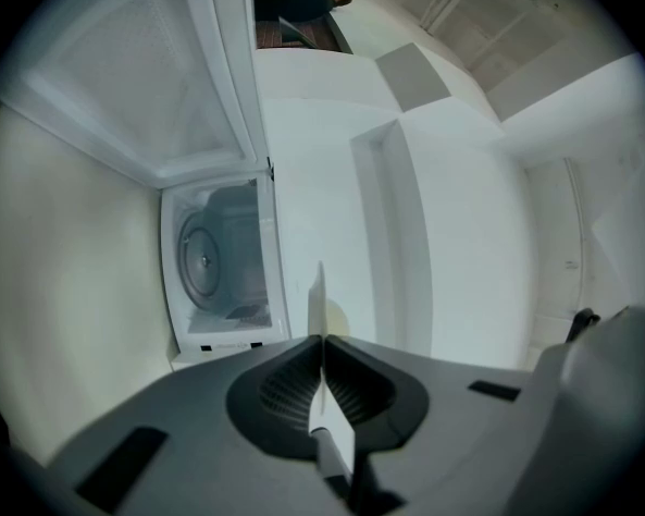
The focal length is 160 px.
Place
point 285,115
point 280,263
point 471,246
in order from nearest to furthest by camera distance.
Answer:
point 280,263, point 285,115, point 471,246

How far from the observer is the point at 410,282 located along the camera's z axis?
0.609 m

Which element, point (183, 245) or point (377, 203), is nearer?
point (183, 245)

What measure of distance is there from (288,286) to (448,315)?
0.609 m

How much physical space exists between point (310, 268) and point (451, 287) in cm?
53.8

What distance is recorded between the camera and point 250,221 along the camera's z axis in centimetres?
49.8

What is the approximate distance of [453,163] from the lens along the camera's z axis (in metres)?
0.542

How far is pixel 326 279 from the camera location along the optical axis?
588 mm

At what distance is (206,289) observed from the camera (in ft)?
1.152

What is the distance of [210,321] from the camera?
28.8 centimetres

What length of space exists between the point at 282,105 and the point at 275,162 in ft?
0.683

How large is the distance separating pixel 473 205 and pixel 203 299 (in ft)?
3.405

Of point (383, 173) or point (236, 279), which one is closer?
point (236, 279)

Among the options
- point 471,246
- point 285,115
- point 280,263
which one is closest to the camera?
point 280,263

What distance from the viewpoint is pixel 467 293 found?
0.538 m

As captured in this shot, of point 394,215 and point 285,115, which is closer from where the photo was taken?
point 285,115

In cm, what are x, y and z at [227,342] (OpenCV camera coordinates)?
(-16.8, 15.0, 25.0)

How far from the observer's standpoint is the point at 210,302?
0.352 meters

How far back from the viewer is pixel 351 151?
2.041 ft

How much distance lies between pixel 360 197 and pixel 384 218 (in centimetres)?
13.1

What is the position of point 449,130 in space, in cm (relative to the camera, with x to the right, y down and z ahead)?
(60.6, -61.1, 53.9)

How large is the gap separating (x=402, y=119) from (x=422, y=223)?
0.438 metres

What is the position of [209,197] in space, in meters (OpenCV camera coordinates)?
(-0.273, -0.145, 0.338)
